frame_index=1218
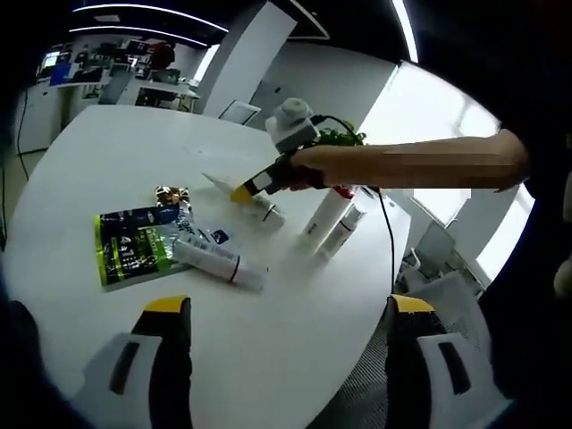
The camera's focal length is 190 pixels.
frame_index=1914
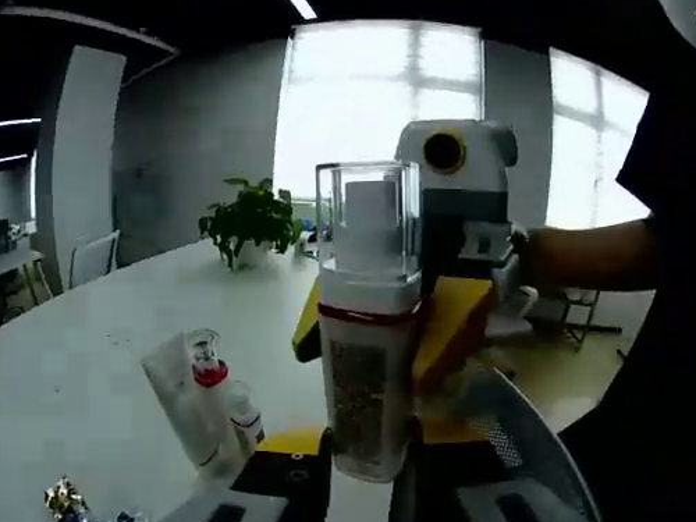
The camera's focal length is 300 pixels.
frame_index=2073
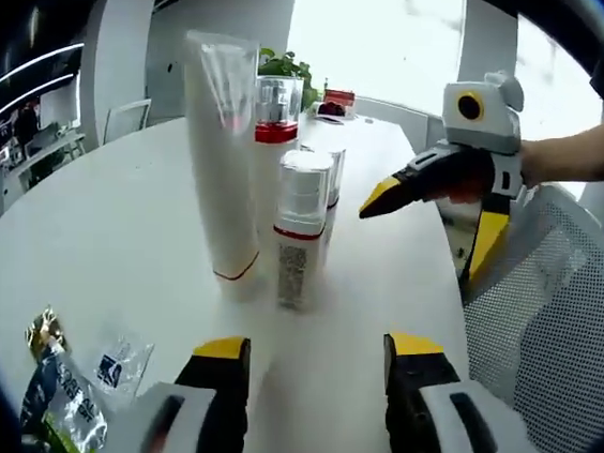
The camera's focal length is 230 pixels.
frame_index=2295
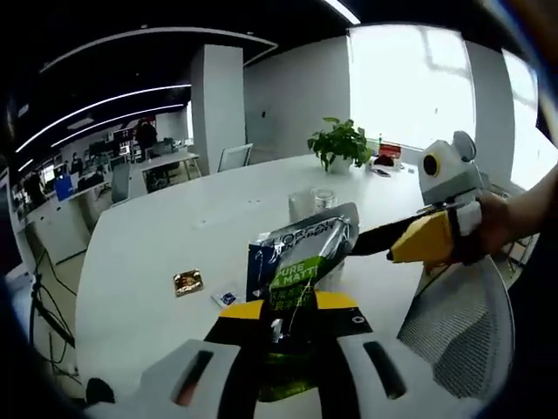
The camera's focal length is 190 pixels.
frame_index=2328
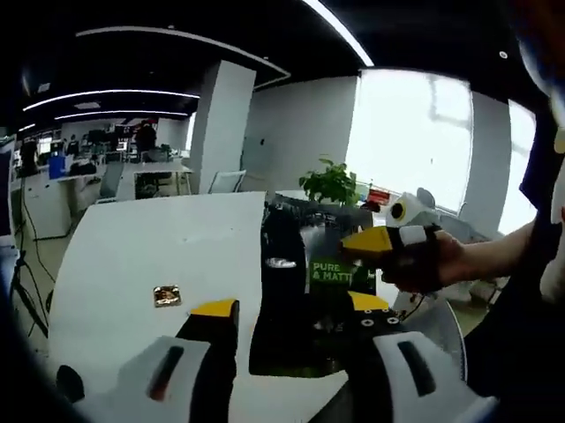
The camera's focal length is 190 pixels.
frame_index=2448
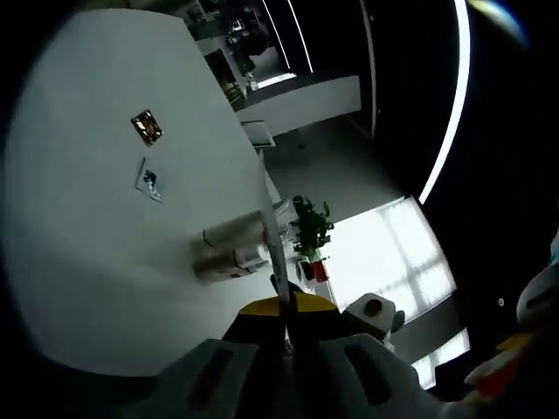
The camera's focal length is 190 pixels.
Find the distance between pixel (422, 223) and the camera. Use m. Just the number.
2.30
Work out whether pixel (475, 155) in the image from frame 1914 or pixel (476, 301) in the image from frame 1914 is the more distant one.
pixel (475, 155) in the image from frame 1914
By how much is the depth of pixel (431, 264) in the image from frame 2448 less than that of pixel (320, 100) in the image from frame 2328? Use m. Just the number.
0.73
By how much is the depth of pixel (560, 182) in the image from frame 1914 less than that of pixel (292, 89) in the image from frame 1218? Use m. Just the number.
0.82
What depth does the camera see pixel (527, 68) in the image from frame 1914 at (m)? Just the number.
1.85
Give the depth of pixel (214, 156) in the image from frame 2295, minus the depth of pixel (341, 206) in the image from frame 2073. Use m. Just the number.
2.42
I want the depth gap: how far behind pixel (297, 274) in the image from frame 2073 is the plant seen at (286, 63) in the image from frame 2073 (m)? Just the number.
0.62
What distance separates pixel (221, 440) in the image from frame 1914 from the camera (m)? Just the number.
0.28
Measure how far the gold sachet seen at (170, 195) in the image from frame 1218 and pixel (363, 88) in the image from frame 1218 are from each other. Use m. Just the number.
3.00
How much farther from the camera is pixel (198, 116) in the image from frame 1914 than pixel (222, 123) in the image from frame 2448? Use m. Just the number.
1.81
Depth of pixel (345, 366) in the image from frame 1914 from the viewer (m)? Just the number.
0.09
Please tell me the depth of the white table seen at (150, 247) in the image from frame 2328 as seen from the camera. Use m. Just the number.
0.48
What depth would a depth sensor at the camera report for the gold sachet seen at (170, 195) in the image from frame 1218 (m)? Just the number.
0.27
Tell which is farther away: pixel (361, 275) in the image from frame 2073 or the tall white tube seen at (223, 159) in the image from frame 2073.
pixel (361, 275) in the image from frame 2073
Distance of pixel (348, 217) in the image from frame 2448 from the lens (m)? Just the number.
2.72
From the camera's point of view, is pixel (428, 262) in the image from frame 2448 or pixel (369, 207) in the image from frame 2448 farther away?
pixel (369, 207) in the image from frame 2448
